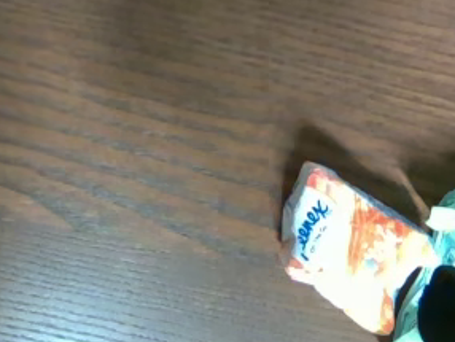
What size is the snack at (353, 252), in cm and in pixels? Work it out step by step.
Real size ≈ 5.8 cm
Edges: (285, 208), (402, 284)
Size in the image = √((402 − 285)² + (284 − 208)²) = 140 px
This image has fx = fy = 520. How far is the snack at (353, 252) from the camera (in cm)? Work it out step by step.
Depth = focal length × real size / size in the image = 520 × 5.8 / 140 = 21.5 cm
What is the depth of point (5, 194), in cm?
25.7
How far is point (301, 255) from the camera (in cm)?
21.7
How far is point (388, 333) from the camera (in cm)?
22.8
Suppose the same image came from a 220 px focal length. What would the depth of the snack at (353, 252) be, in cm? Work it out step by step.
Depth = focal length × real size / size in the image = 220 × 5.8 / 140 = 9.1 cm
